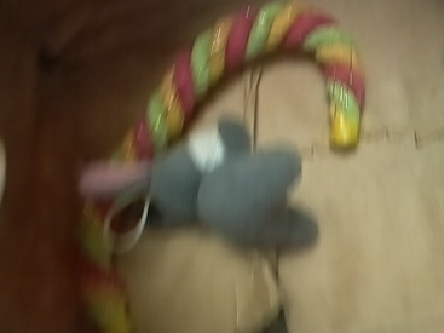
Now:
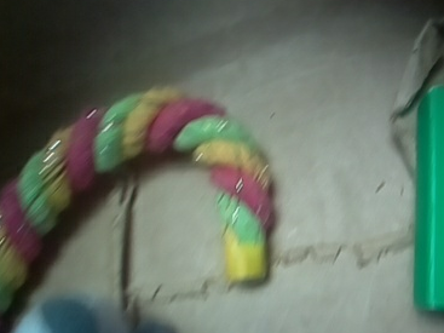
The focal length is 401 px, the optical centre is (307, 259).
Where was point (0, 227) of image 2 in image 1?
[172, 85]
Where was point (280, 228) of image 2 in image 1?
[365, 113]
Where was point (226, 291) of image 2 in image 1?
[327, 153]
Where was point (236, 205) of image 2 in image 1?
[345, 90]
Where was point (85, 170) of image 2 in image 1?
[237, 54]
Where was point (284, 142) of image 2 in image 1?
[371, 53]
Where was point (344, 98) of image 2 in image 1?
[415, 28]
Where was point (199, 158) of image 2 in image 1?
[320, 54]
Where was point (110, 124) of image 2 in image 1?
[263, 21]
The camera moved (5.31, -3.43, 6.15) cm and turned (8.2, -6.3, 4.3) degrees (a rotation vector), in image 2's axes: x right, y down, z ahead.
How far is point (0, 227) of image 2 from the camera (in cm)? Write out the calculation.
Same point in image 1: (172, 85)
Lens distortion: too large to triangulate
Depth by eye ≈ 11.9 cm
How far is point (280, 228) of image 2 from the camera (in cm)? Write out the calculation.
Same point in image 1: (365, 113)
Lens distortion: small
Corrected for the turn = (365, 113) rotated by (-8.2, 6.3, -4.3) degrees = (399, 168)
Shift in x = 399 − 280 = 119 px
Pixels from centre = 399 − 307 = 92 px
Depth = (focal length × move right − pixels from centre × move ahead) ÷ shift = (401 × 5.31 − 92 × 6.15) ÷ 119 = (2129.31 − 565.8) ÷ 119 = 1563.51 ÷ 119 = 13.1 cm
